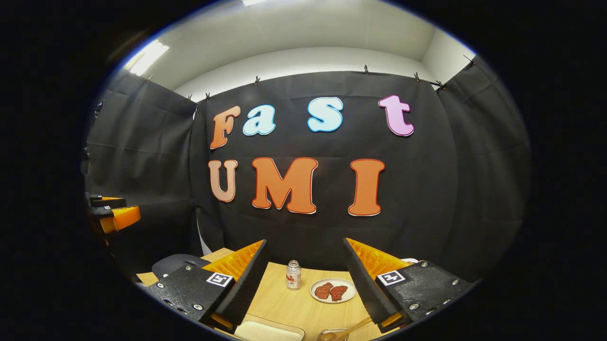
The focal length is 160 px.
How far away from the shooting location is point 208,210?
944 mm

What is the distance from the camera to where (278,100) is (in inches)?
32.43

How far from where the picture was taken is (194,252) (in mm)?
871

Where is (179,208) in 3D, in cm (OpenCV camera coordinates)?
(-90.9, 28.8, 79.9)

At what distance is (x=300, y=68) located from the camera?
0.830m

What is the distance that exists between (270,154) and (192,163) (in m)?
0.679

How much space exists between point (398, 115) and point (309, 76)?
60.1 centimetres

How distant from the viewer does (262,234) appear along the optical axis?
0.823 metres

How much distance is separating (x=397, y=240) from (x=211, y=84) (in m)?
1.983

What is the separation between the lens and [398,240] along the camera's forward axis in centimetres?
62.5

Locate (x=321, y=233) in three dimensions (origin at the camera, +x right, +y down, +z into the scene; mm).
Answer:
(88, 356, 736)

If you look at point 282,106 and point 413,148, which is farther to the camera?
point 282,106

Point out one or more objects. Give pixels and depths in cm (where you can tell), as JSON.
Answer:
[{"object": "small bottle", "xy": [293, 274], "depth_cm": 48.0}, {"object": "wooden spoon", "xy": [345, 331]}, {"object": "wooden table", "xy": [284, 303]}, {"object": "pale tray", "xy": [270, 331]}, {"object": "cooker", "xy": [173, 264]}]

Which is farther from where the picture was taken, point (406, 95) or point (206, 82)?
point (206, 82)

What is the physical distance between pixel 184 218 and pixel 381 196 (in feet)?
4.347

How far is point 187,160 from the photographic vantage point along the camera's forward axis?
0.910 m

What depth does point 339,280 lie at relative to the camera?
1.742 ft
